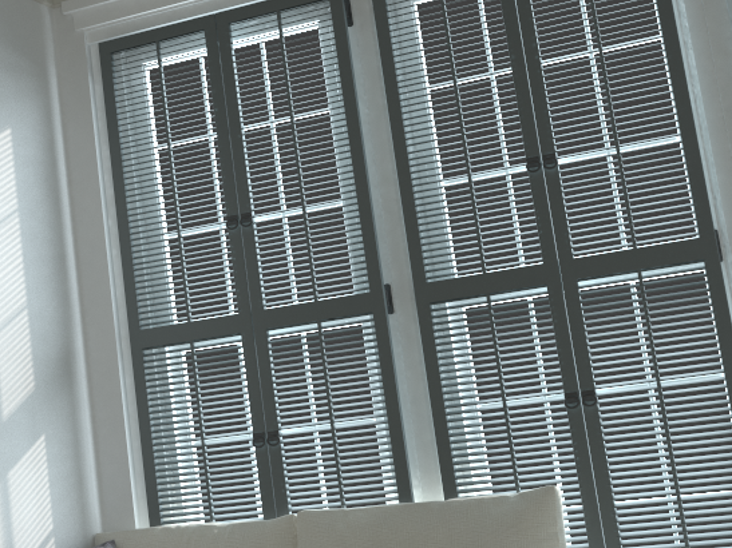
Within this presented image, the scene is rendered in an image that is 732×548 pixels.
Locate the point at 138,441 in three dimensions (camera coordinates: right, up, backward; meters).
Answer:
(-0.73, -0.53, -3.83)

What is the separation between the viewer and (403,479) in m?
3.48

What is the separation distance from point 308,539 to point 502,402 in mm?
685

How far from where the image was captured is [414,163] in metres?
3.58

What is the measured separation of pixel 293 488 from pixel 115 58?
154cm

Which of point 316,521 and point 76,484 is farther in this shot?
point 76,484

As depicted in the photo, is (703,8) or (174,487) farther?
(174,487)

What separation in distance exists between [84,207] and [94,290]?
0.28 metres

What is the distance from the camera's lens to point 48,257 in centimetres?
374

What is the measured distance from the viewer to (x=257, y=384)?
3640 millimetres

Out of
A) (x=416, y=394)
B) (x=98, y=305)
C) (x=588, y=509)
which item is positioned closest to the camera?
(x=588, y=509)

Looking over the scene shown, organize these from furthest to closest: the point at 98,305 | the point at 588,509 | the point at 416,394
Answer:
the point at 98,305 → the point at 416,394 → the point at 588,509

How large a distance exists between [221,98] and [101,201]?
54 cm

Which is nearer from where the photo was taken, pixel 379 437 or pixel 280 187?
pixel 379 437

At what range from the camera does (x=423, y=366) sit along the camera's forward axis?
3528 mm

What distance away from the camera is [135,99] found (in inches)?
154

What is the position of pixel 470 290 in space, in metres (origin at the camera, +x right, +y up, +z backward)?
(0.30, -0.05, -3.43)

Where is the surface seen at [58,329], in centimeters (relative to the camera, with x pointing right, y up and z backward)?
(-97, -17, -373)

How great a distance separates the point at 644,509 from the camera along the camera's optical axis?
326cm

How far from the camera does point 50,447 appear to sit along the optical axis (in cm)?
360

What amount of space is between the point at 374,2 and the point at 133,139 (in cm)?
94

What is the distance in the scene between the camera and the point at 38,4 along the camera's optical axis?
3.90 m

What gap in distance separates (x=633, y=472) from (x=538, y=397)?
35 centimetres
